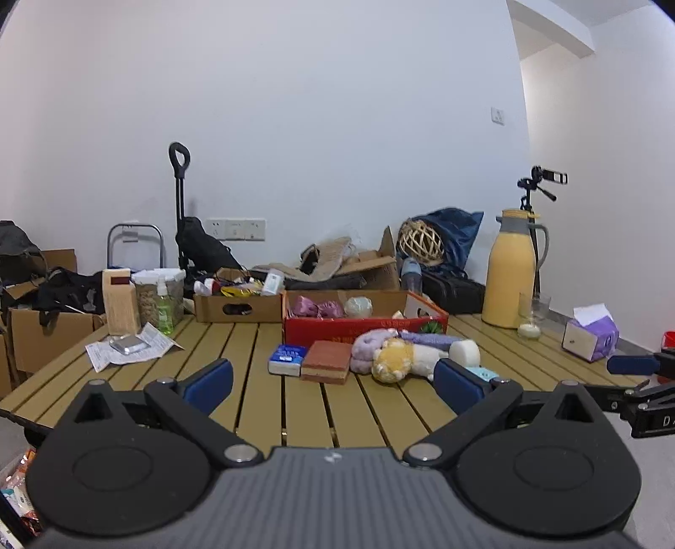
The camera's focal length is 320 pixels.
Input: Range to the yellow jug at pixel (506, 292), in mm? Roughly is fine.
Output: approximately 715 millimetres
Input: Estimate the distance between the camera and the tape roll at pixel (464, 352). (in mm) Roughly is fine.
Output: approximately 465 millimetres
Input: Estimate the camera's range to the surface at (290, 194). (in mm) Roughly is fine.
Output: approximately 1267 millimetres
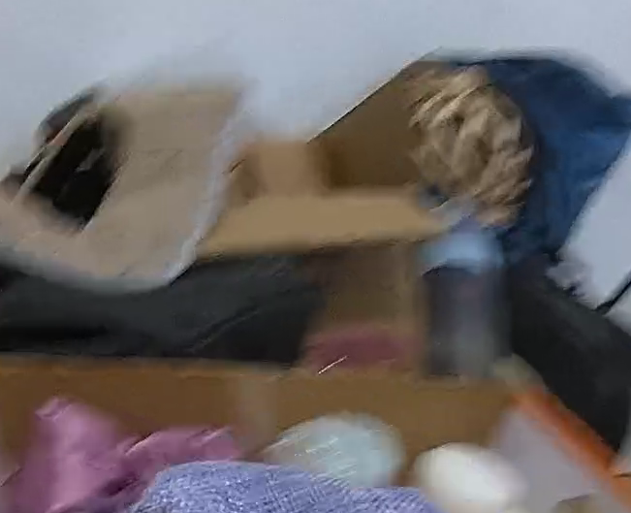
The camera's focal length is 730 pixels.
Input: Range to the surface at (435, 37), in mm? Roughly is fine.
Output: approximately 971 millimetres
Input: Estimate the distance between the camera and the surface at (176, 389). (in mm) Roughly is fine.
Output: approximately 339 millimetres
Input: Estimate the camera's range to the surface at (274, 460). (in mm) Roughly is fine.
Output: approximately 334 millimetres
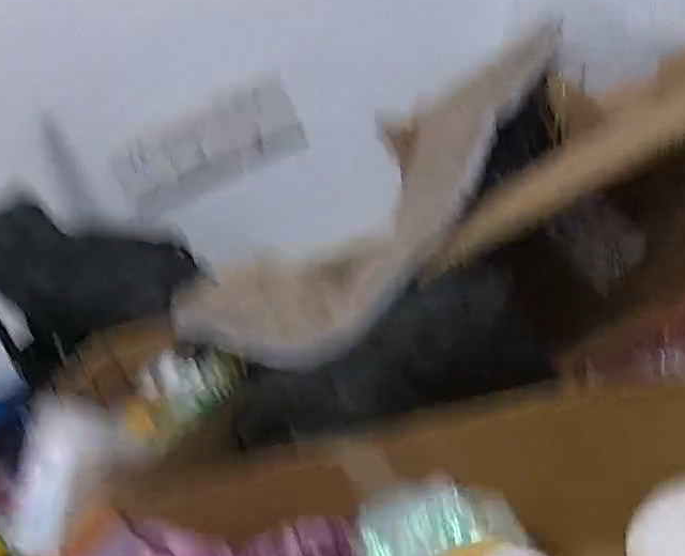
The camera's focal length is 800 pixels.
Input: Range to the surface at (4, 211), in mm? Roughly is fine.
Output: approximately 808 millimetres
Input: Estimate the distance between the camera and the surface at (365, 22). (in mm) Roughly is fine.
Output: approximately 819 millimetres
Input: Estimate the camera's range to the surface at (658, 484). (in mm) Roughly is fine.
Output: approximately 263 millimetres
